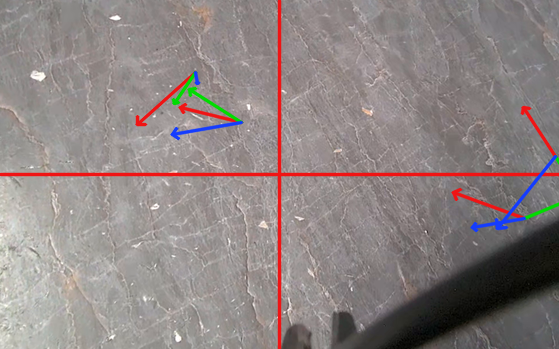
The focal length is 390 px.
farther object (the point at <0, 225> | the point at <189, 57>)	point at <189, 57>
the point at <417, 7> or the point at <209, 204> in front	point at <209, 204>
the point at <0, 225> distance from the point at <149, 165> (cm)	8.1
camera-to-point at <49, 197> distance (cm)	23.8
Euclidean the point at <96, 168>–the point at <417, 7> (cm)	27.6
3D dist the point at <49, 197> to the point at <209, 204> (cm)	9.0
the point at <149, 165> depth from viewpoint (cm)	25.2
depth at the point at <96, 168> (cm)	24.6
